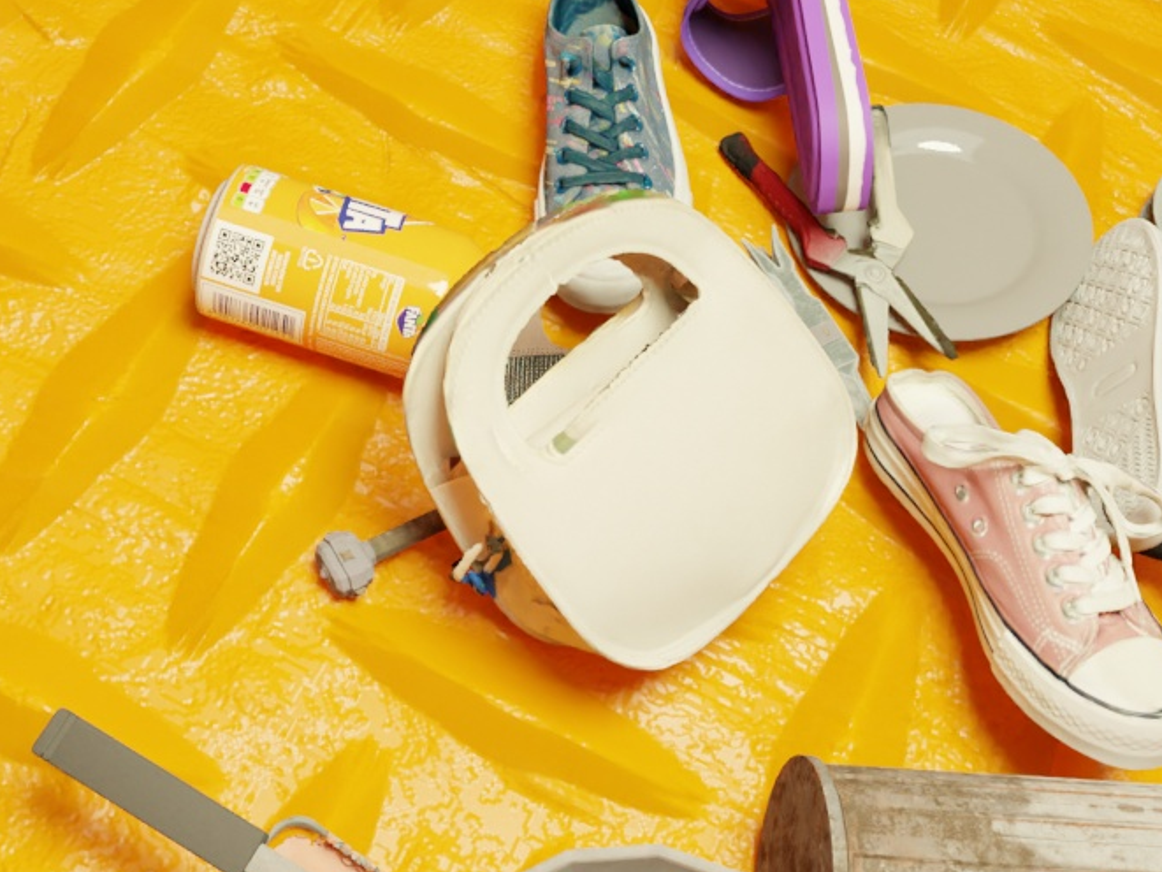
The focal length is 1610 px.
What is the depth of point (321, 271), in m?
0.77
